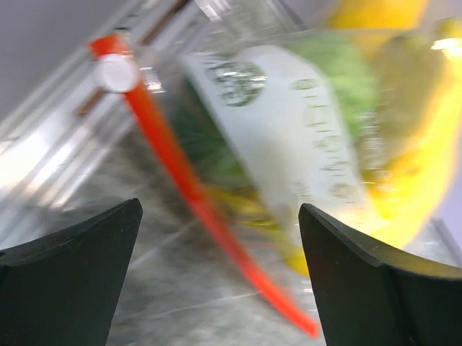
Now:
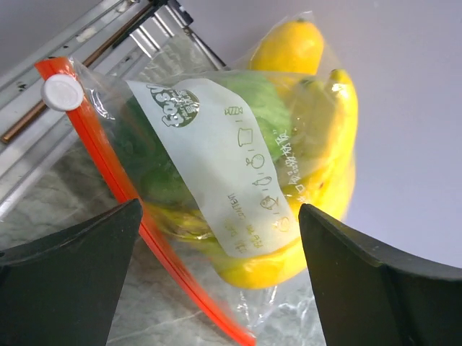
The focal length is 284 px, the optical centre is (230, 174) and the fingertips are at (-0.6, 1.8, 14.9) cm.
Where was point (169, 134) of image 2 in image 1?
[228, 115]
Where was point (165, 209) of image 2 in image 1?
[226, 194]
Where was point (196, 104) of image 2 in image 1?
[261, 78]
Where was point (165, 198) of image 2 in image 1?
[226, 182]
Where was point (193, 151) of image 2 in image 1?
[254, 133]
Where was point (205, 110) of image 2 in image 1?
[270, 85]
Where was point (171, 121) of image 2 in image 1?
[230, 100]
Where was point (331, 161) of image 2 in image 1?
[427, 141]
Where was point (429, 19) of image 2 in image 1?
out of view
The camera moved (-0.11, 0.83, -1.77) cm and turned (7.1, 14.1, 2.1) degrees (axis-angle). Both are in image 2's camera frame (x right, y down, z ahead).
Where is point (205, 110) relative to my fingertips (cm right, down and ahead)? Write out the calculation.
Match in image 1: (270, 85)
Lens distortion: too large to triangulate
Depth by eye ≈ 15.3 cm
Right of the camera = (x - centre x) * depth / focal length = (205 - 230) * 15.3 / 284 = -1.3 cm
Down from the camera = (y - centre y) * depth / focal length = (110 - 174) * 15.3 / 284 = -3.4 cm
From the fingertips = (right, down, depth) - fingertips = (-1.3, -3.4, 15.3) - (-0.6, 1.8, 14.9) = (-0.7, -5.2, 0.4) cm
Between the fingers? no
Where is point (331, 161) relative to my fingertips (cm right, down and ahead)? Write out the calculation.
Match in image 1: (427, 141)
Lens distortion: small
Without the rotation = (427, 141) rotated by (-7.1, -14.1, -2.1) degrees = (335, 173)
Parallax in y = 173 - 161 = 12 px
Pixels from centre = 173 - 174 = -1 px
Depth = (focal length * move down - pixels from centre * move ahead) / parallax = (284 * 0.83 - (-1) * (-1.77)) / 12 = (235.72 - 1.77) / 12 = 233.95 / 12 = 19.5 cm
Right of the camera = (x - centre x) * depth / focal length = (331 - 230) * 19.5 / 284 = 6.9 cm
Down from the camera = (y - centre y) * depth / focal length = (161 - 174) * 19.5 / 284 = -0.9 cm
From the fingertips = (right, down, depth) - fingertips = (6.9, -0.9, 19.5) - (-0.6, 1.8, 14.9) = (7.5, -2.7, 4.6) cm
Between the fingers? no
